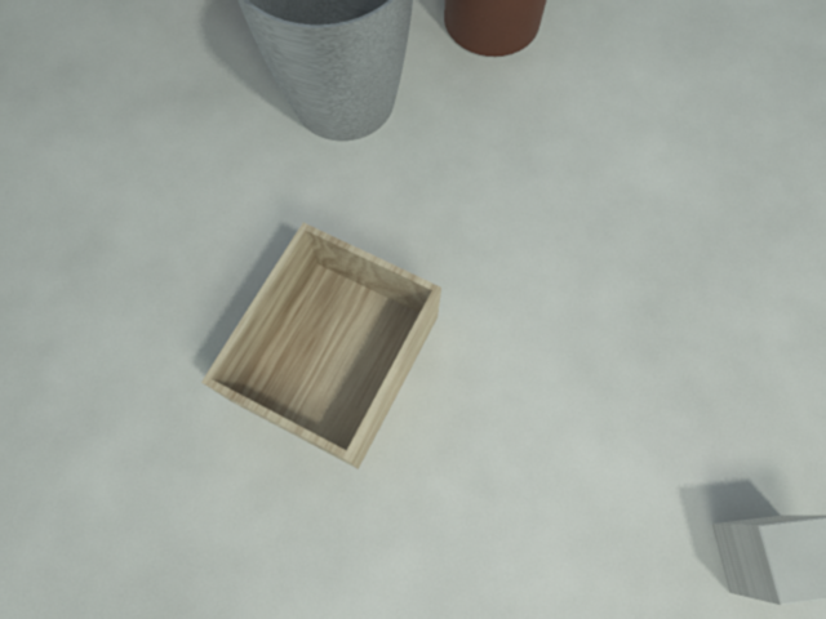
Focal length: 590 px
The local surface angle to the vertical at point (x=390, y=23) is 3°.
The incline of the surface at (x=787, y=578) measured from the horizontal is 0°.
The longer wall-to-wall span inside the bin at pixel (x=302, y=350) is 7.5 centimetres.
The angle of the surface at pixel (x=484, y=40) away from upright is 0°.
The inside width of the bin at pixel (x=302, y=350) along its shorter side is 6.3 centimetres.
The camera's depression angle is 71°.
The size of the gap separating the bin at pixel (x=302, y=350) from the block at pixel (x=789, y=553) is 14.9 centimetres.
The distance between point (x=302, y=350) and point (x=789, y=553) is 21.5 centimetres.
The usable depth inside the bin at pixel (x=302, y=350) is 3.8 centimetres.
